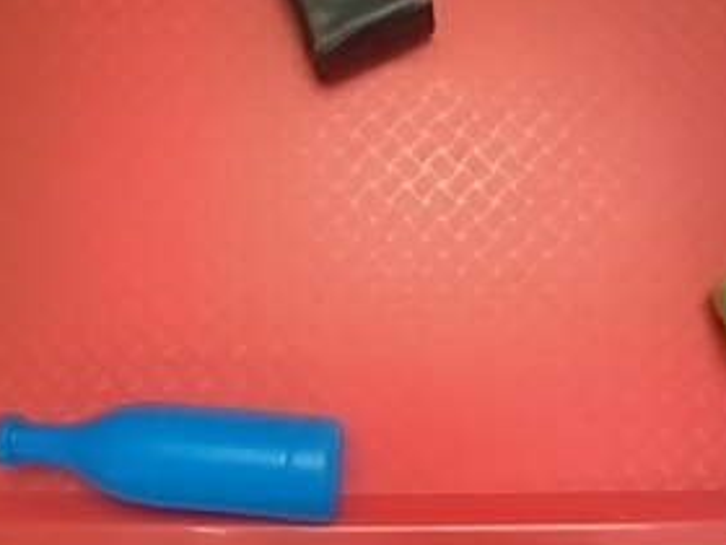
In the real scene, point [535, 463] and point [136, 162] are separated by 169 millimeters, point to point.
Point [278, 48] and point [602, 89] sit about 112 millimeters from each other.
Along the camera's viewing axis, point [670, 484] is 274 millimeters out.
From the lens, point [278, 48] is about 302 millimeters away.
Point [602, 89] has a depth from the camera of 293 millimeters.
The depth of point [535, 463] is 277 millimeters.
